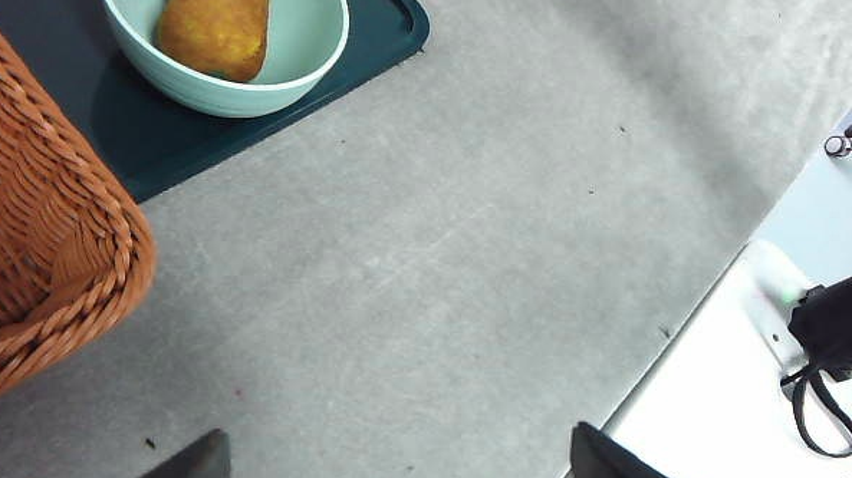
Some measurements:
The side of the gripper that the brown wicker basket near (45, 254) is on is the left.
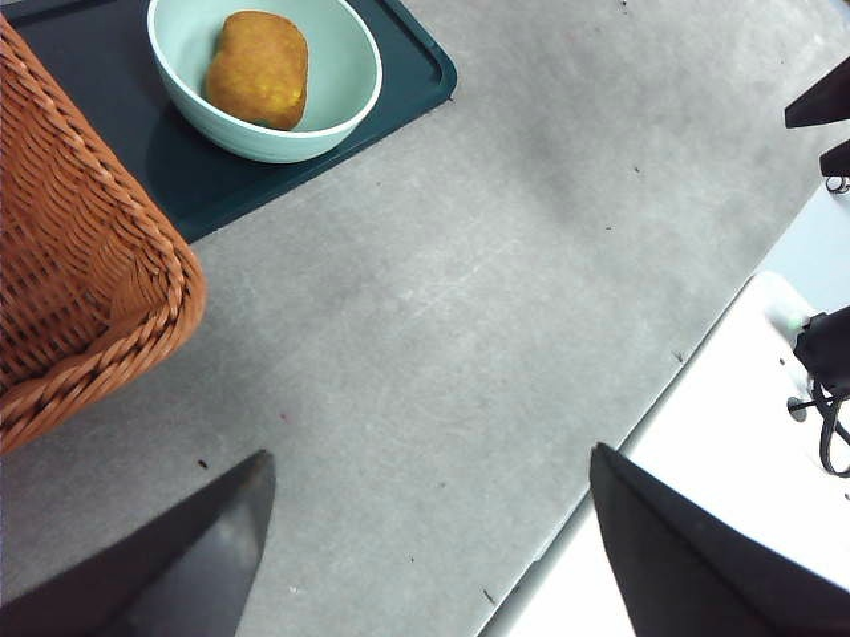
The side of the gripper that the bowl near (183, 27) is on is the left.
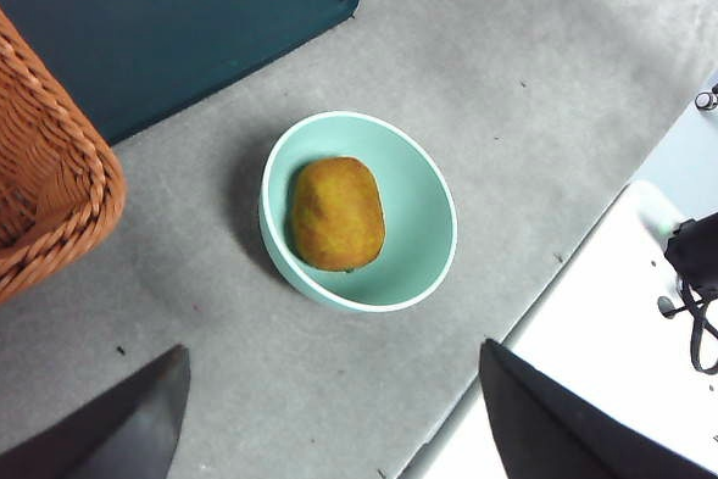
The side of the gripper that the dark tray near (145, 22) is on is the left.
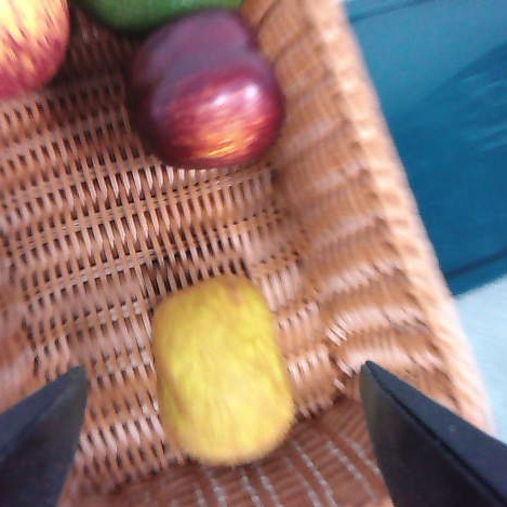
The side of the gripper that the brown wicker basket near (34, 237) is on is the left.
